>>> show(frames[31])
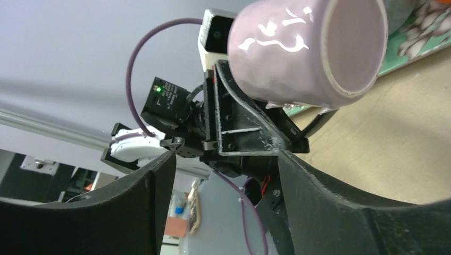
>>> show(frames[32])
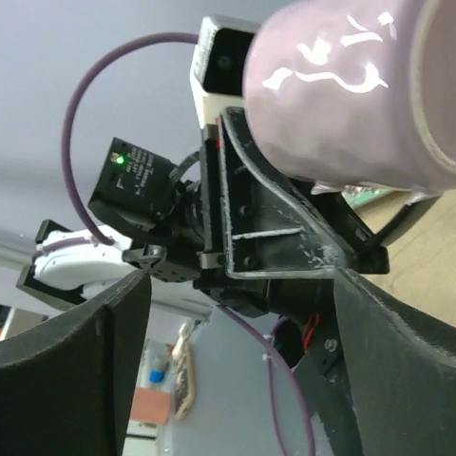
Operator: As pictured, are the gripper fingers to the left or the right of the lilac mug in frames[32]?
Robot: Left
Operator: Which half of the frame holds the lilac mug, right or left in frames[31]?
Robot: Right
